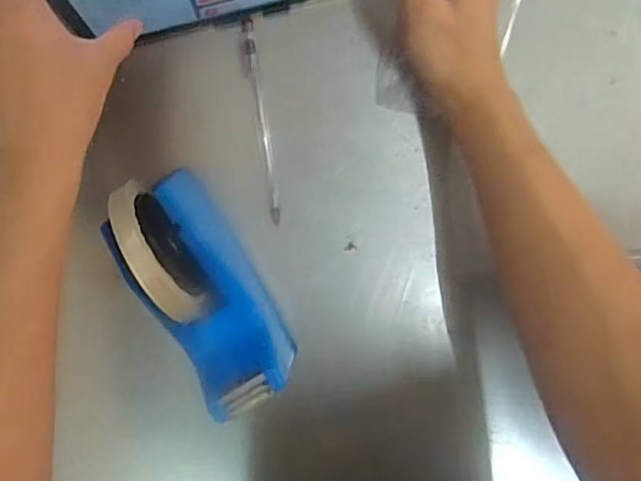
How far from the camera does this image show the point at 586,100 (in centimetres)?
42.6

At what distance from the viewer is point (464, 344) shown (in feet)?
1.435

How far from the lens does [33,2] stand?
259 millimetres

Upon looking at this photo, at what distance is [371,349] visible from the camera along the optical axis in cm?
44.0

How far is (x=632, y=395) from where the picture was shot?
1.026ft

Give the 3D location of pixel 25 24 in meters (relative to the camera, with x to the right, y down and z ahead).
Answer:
(-0.151, -0.110, 0.258)

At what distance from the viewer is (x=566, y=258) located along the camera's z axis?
33.0cm

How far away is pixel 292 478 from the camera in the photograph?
1.497 feet

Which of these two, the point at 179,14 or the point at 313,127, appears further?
the point at 313,127

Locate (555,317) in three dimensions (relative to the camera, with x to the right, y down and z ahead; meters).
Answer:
(0.121, 0.037, 0.335)

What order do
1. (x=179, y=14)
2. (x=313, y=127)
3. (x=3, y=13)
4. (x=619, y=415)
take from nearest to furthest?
(x=3, y=13), (x=619, y=415), (x=179, y=14), (x=313, y=127)

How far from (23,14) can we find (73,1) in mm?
81

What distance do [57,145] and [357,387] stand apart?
10.92 inches

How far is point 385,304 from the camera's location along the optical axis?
0.436 metres

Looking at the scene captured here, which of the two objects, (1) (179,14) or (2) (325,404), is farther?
(2) (325,404)

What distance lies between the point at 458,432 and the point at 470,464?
0.022m

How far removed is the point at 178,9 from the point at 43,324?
0.741ft

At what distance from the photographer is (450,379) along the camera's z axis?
17.26 inches

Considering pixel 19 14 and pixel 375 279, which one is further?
pixel 375 279

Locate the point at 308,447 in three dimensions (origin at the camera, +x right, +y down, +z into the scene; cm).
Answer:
(-1.3, 14.9, 45.3)

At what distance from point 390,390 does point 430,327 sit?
5.4 cm

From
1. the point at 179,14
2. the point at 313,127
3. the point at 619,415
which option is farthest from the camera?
the point at 313,127

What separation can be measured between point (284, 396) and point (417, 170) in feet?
0.634
